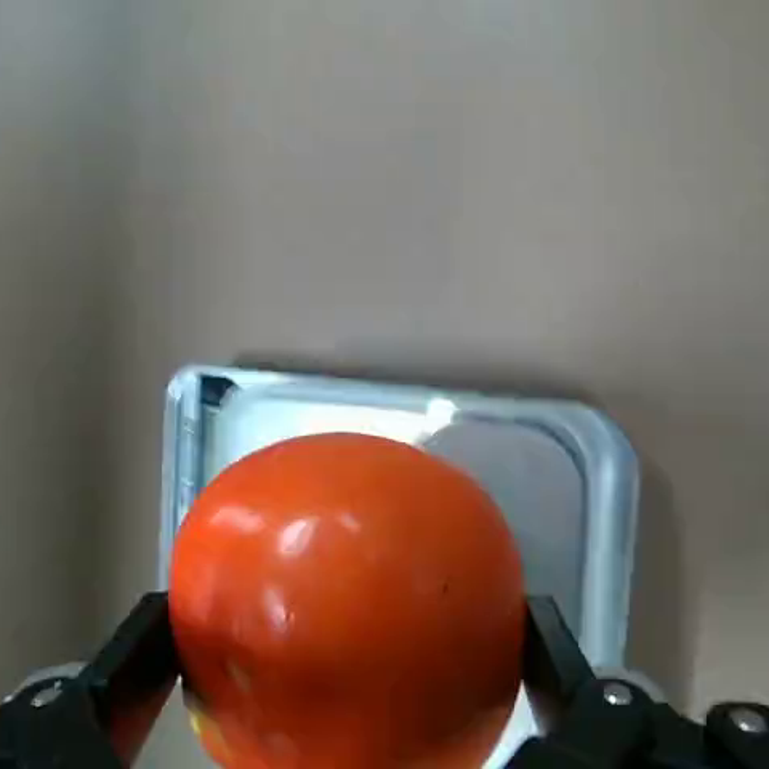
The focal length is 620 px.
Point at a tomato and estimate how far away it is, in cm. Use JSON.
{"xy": [348, 596], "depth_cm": 11.5}
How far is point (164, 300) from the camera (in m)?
0.321
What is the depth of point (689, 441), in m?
0.190
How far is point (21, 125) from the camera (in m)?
0.394
